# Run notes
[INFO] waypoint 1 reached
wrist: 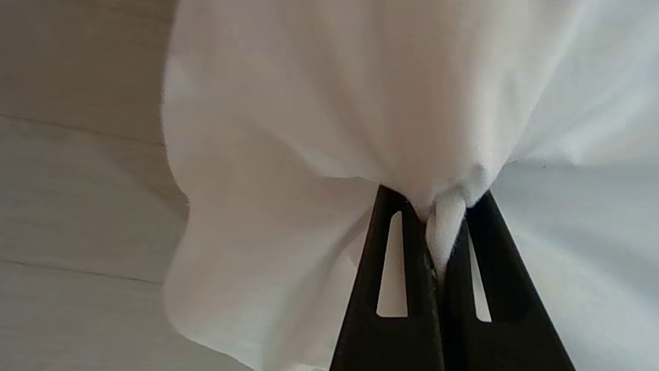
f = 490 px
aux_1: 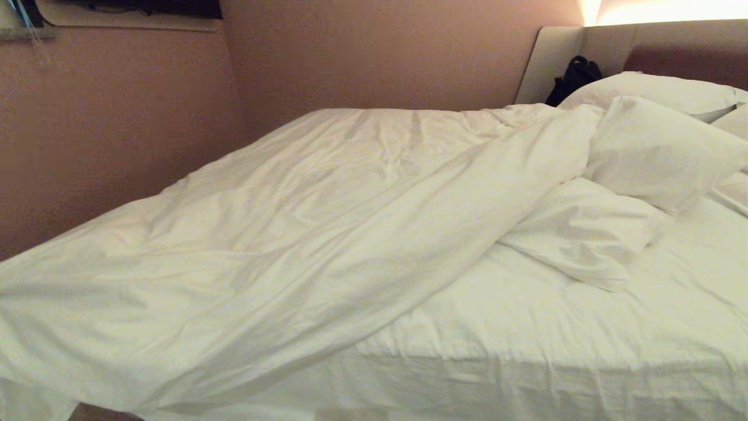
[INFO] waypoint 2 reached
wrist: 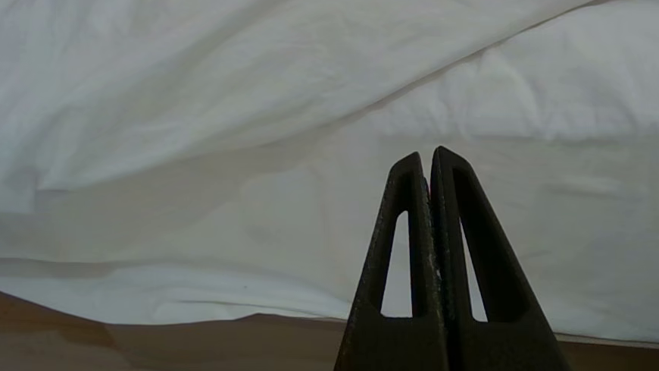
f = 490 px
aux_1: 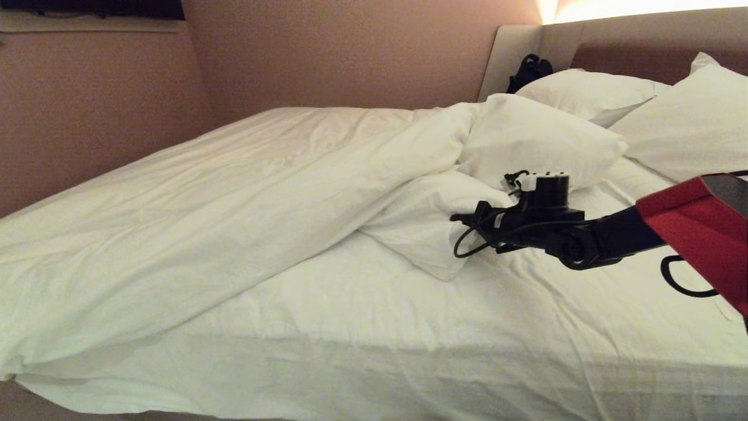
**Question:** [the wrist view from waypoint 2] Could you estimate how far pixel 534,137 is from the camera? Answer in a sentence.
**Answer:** The depth is 37.6 centimetres.

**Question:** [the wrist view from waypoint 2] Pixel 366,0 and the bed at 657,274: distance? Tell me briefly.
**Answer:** Looks like 33.8 centimetres.

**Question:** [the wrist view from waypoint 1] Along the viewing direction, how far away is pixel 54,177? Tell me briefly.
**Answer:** Approximately 74.8 centimetres.

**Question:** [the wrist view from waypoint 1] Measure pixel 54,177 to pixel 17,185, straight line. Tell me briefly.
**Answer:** Around 5.2 centimetres, point to point.

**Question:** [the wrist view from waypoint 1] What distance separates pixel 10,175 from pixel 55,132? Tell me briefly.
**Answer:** Just about 8.5 centimetres.

